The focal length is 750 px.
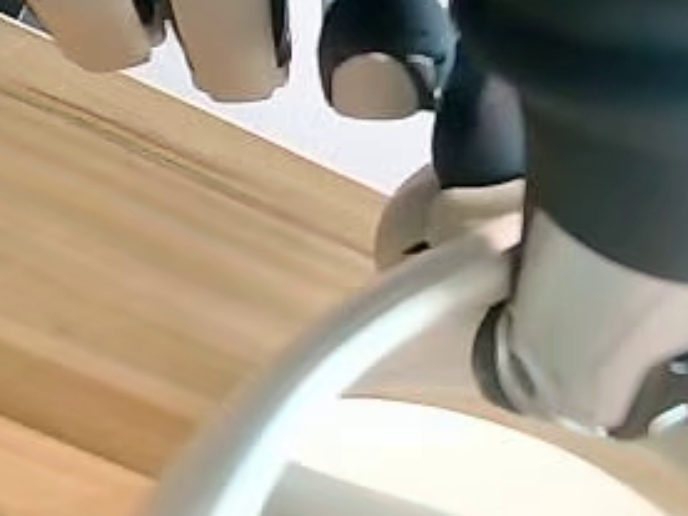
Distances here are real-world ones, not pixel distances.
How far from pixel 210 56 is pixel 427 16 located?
0.031m

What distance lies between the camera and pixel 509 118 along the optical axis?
3.60 inches

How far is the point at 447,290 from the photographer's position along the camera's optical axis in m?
0.085

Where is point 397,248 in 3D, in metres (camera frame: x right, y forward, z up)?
(0.008, 0.118, 0.002)

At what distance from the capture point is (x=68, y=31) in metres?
0.095

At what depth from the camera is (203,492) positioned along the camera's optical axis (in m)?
0.070

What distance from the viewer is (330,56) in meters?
0.102

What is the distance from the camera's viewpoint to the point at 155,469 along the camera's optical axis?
6.27 inches

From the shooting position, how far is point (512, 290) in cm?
8.4

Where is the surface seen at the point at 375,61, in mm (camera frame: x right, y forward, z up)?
(4, 99, 27)

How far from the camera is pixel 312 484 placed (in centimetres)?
13.2

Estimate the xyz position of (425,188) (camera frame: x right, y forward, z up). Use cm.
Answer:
(1.1, 10.7, 1.0)

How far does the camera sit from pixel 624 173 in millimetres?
62
